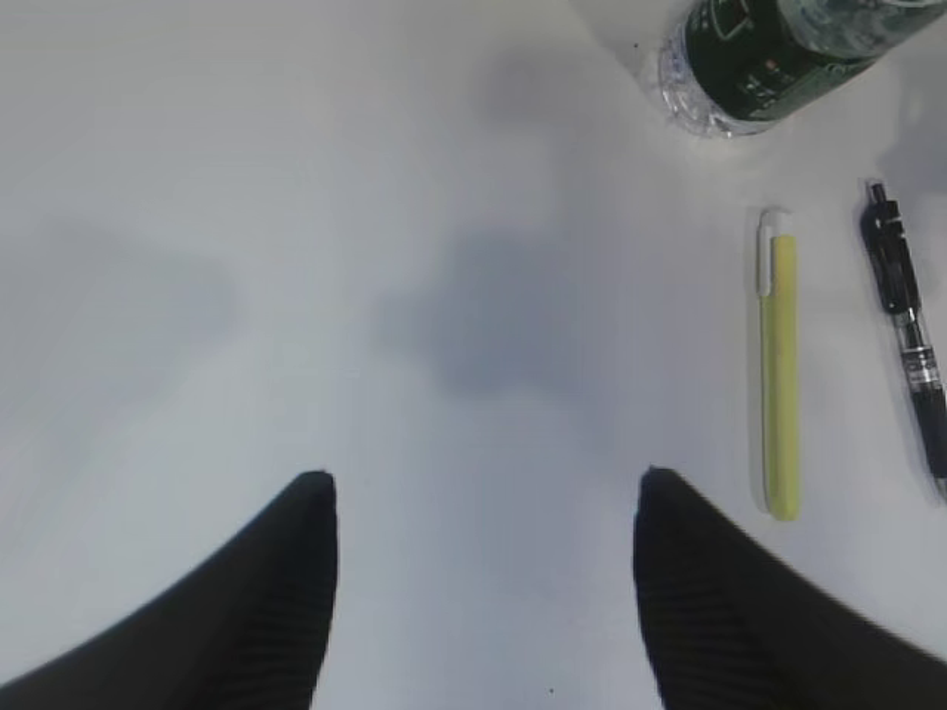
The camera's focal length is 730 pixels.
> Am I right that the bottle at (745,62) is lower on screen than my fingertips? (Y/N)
N
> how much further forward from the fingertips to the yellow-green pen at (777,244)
201 millimeters
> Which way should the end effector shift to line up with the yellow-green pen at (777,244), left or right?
right
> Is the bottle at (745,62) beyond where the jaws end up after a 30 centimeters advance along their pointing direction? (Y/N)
N
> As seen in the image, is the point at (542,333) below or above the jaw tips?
above
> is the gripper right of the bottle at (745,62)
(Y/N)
N
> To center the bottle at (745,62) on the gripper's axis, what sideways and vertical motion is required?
right by 94 millimeters, up by 68 millimeters
